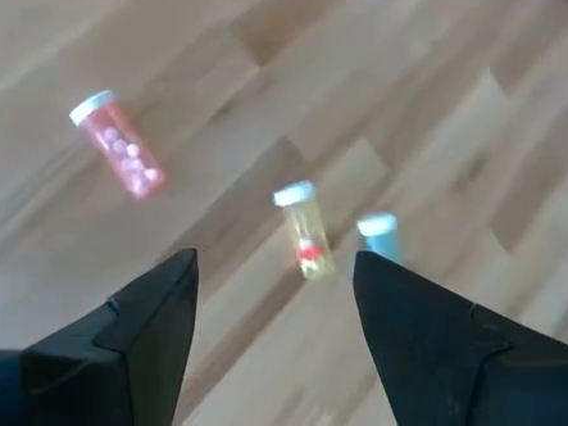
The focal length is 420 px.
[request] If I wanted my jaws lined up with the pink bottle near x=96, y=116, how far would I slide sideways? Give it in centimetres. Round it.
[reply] left by 10 cm
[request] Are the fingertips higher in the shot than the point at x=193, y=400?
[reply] yes
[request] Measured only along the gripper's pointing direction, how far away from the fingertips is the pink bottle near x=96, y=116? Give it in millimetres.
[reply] approx. 162 mm
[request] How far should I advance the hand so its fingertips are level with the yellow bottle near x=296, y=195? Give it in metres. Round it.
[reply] approx. 0.18 m
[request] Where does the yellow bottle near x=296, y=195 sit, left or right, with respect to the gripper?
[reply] right
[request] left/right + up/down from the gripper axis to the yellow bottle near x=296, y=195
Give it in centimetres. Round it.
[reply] right by 2 cm / down by 4 cm
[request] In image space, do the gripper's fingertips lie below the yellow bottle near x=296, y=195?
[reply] yes
